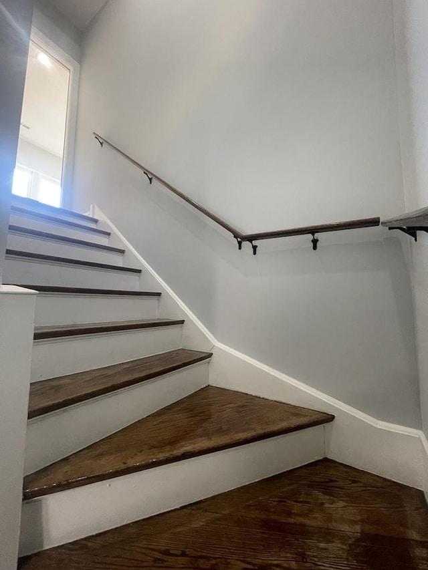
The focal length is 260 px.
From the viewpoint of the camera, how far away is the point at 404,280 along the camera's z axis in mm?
1054

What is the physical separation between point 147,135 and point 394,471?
253cm

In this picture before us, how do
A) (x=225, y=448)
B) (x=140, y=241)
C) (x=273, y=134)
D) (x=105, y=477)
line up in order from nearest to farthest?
(x=105, y=477), (x=225, y=448), (x=273, y=134), (x=140, y=241)

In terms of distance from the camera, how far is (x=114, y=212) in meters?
2.31

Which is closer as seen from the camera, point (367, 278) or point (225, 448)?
point (225, 448)

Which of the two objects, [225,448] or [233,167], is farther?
[233,167]

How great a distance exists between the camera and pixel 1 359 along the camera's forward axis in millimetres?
607

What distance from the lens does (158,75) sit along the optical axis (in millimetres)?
2078

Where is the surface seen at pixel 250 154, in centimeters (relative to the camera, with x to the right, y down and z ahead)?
(21, -76, 152)

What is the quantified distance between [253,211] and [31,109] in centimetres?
497

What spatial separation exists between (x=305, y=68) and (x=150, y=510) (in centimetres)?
199

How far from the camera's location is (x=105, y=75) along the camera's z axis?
8.52ft

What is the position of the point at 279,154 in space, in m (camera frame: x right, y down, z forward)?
(0.35, -0.70, 1.41)

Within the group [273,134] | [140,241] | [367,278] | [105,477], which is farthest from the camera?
[140,241]

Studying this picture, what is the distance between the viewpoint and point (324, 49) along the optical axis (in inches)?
50.8

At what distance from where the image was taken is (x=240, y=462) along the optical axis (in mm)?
952

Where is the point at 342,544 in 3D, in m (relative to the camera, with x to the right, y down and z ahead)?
(0.35, 0.71, 0.72)

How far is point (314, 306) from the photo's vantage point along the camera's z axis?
4.10ft

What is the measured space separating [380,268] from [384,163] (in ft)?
1.46

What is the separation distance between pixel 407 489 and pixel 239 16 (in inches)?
99.5

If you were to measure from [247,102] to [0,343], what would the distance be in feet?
5.54

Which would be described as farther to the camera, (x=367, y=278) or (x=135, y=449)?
(x=367, y=278)

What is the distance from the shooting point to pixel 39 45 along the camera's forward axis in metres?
2.69
